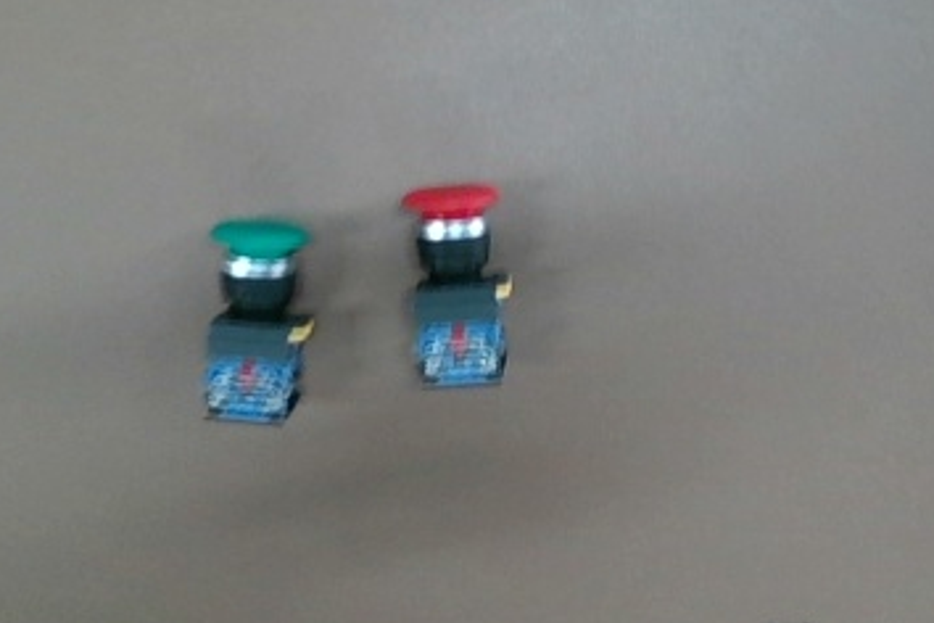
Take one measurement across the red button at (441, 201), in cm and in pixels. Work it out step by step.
Physical span ≈ 3.8 cm
Opposite edges: (402, 204), (497, 198)
Span in the image = √((497 - 402)² + (204 - 198)²) = 95 px
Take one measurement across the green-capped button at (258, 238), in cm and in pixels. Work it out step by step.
Physical span ≈ 3.6 cm
Opposite edges: (215, 238), (307, 238)
Span in the image = 307 - 215 = 92 px
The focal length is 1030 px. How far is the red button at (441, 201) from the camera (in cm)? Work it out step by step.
Distance from the camera = focal length × physical span / span in the image = 1030 × 3.8 / 95 = 41.2 cm
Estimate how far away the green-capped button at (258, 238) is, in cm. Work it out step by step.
Distance from the camera = focal length × physical span / span in the image = 1030 × 3.6 / 92 = 40.3 cm
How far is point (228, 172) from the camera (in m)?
0.42
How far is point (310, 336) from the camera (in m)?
0.43
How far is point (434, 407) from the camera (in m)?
0.44
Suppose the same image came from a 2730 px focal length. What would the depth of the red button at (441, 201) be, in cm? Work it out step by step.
Distance from the camera = focal length × physical span / span in the image = 2730 × 3.8 / 95 = 109.2 cm
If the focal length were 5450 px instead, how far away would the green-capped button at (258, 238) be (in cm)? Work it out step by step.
Distance from the camera = focal length × physical span / span in the image = 5450 × 3.6 / 92 = 213.3 cm
